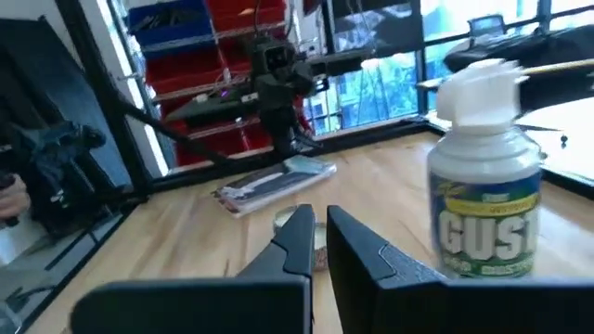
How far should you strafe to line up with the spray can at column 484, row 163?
Close to 10.0 centimetres to the right.
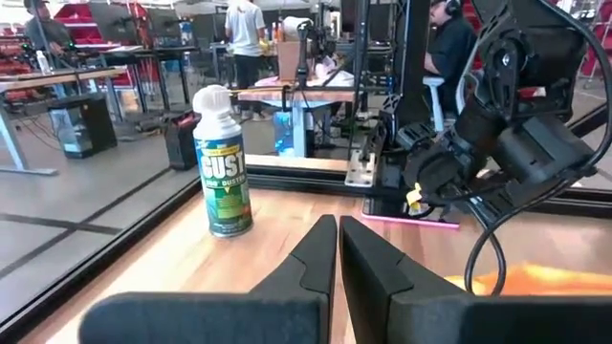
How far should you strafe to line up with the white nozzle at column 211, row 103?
Close to 13.5 centimetres to the left.
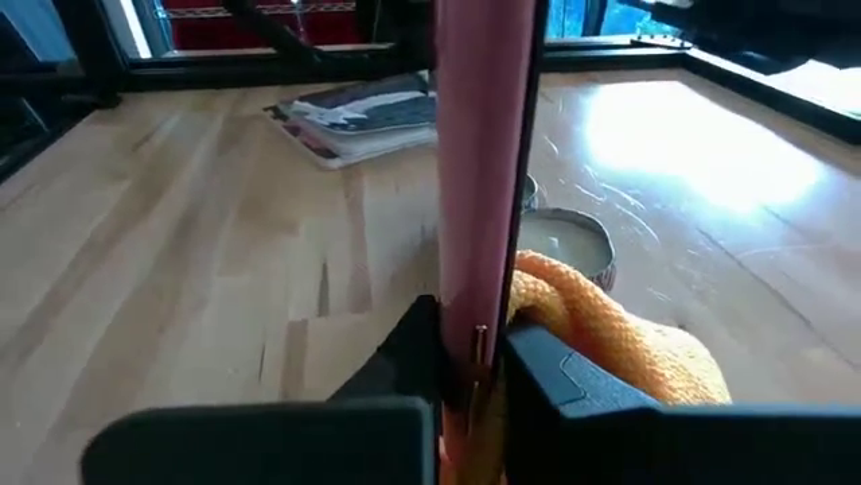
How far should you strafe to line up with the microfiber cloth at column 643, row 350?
Close to 3.6 centimetres to the right.
